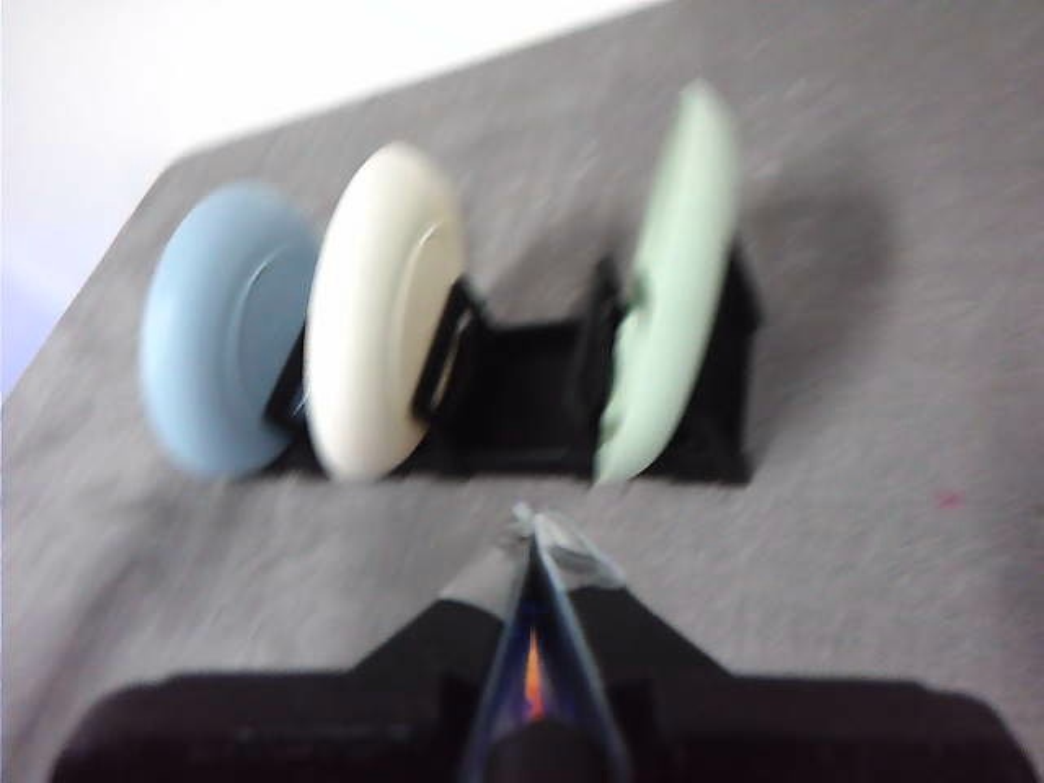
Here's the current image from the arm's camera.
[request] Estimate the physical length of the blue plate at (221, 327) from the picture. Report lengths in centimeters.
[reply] 18.8 centimeters
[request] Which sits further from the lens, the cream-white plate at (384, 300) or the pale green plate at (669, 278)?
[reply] the cream-white plate
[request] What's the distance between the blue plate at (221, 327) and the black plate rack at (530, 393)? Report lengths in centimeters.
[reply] 19.5 centimeters
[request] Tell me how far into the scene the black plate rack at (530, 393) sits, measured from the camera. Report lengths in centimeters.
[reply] 48.9 centimeters
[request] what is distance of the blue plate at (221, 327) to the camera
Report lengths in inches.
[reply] 17.2 inches
